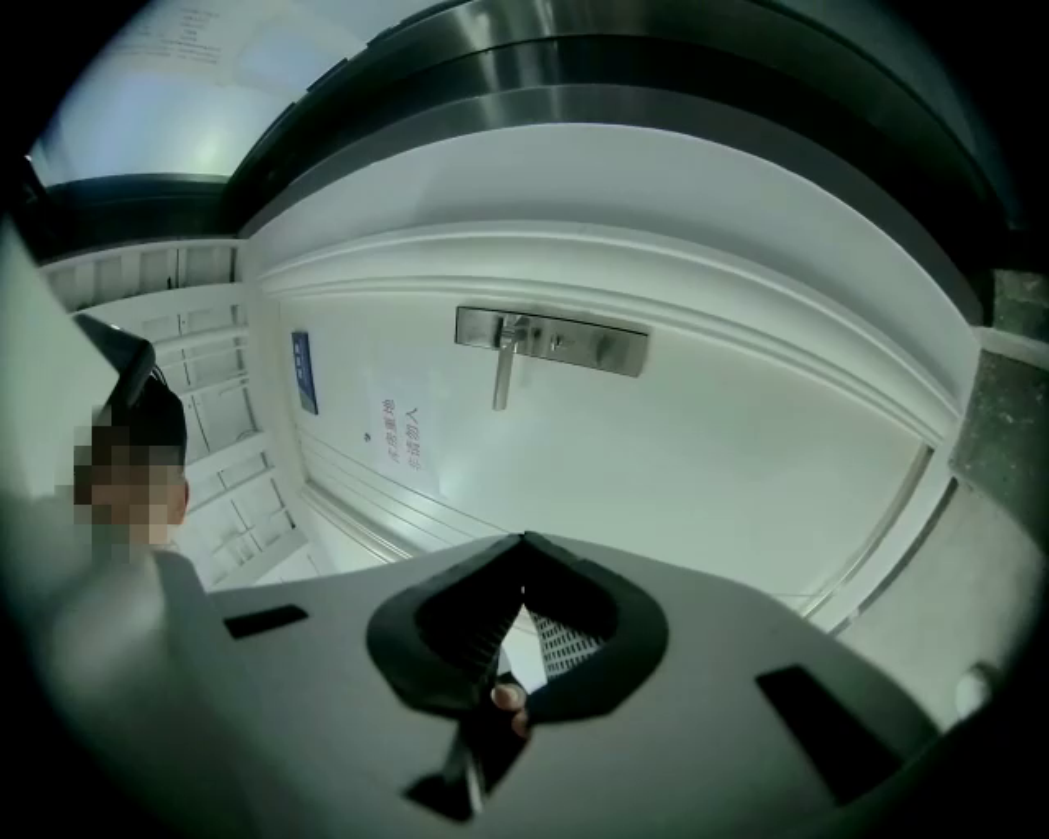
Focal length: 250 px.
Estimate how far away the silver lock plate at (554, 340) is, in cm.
42.4
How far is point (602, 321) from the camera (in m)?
0.378
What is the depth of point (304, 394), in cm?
75.4
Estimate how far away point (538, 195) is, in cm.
30.9
